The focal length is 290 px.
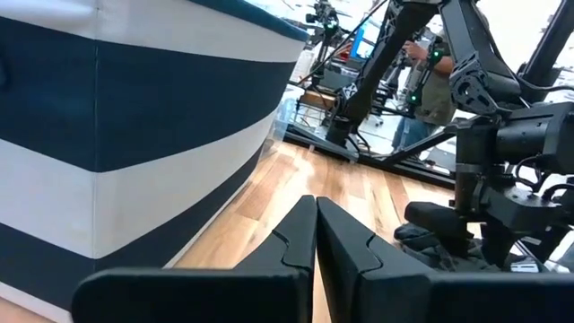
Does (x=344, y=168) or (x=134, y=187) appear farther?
(x=344, y=168)

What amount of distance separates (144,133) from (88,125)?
0.098 ft

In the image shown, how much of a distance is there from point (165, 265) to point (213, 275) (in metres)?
0.289

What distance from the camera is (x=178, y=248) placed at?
0.980ft

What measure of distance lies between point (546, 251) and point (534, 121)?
65.8cm

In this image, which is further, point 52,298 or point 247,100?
point 247,100

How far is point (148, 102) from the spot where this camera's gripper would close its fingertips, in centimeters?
11.4

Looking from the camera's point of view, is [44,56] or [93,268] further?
[93,268]

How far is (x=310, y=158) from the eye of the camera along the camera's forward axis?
2.392ft

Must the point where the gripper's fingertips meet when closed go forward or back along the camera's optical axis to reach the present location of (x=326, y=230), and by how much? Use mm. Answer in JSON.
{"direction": "back", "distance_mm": 26}

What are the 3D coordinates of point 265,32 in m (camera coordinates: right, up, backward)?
(-0.020, 0.110, -0.242)

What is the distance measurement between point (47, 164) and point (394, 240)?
448 mm

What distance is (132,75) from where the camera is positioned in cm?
14.3

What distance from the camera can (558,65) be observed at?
62.5cm

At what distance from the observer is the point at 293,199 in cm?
50.5

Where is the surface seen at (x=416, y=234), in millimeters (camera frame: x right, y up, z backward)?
(199, -110, -454)

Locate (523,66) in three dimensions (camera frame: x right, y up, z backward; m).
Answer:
(0.521, 0.217, -0.640)

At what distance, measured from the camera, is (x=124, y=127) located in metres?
0.154

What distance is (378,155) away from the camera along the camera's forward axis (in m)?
0.812

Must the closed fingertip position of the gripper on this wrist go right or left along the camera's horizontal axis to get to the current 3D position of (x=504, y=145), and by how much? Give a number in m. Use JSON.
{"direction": "right", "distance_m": 0.264}

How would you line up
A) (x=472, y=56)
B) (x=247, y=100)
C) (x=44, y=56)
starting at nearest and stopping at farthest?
(x=44, y=56) < (x=247, y=100) < (x=472, y=56)

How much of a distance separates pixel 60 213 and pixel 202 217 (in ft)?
0.535

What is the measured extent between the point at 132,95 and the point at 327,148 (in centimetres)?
64.0

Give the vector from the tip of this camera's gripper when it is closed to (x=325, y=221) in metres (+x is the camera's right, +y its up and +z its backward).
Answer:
(0.000, 0.002, 0.025)

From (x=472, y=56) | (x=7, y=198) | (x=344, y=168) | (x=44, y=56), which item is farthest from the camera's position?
(x=344, y=168)

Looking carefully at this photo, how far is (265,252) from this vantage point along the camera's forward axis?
65 mm

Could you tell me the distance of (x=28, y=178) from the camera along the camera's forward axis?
166mm
